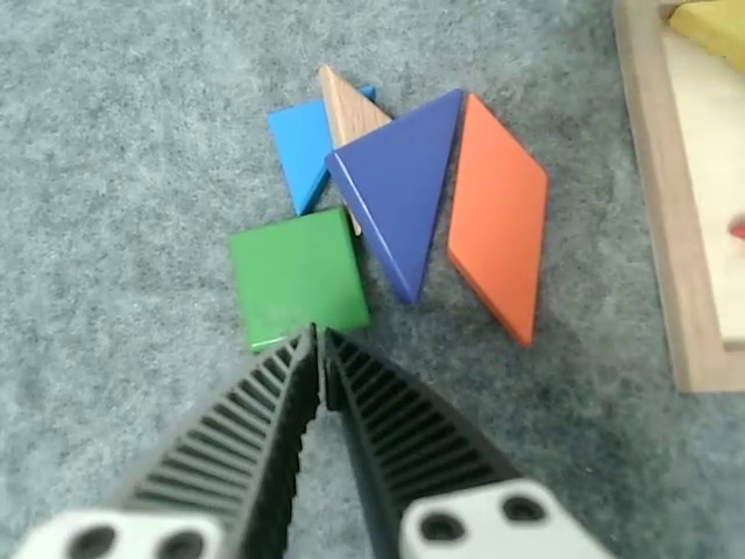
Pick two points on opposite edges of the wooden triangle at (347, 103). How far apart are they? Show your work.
True size ≈ 2.1 cm
Edge pixels: (329, 67), (363, 136)
Size in pixels = √((363 − 329)² + (136 − 67)²) = 77 px
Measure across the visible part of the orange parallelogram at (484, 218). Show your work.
True size ≈ 2.5 cm
Edge pixels: (451, 215), (544, 224)
Size in pixels = √((544 − 451)² + (224 − 215)²) = 93 px
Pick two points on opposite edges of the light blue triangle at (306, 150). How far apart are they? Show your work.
True size ≈ 2.8 cm
Edge pixels: (294, 106), (319, 195)
Size in pixels = √((319 − 294)² + (195 − 106)²) = 92 px
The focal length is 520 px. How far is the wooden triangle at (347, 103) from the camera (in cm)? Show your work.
Distance from the camera = focal length × true size / size in pixels = 520 × 2.1 / 77 = 14.2 cm
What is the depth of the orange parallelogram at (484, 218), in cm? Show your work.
Distance from the camera = focal length × true size / size in pixels = 520 × 2.5 / 93 = 14.0 cm
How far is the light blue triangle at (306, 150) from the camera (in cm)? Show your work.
Distance from the camera = focal length × true size / size in pixels = 520 × 2.8 / 92 = 15.8 cm
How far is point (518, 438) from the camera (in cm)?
14.2
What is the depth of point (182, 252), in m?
0.163
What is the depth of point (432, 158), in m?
0.148
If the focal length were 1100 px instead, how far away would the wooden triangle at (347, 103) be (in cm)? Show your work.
Distance from the camera = focal length × true size / size in pixels = 1100 × 2.1 / 77 = 30.0 cm
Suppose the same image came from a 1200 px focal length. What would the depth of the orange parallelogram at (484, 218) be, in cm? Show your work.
Distance from the camera = focal length × true size / size in pixels = 1200 × 2.5 / 93 = 32.3 cm
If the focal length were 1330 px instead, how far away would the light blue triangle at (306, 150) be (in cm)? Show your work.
Distance from the camera = focal length × true size / size in pixels = 1330 × 2.8 / 92 = 40.5 cm
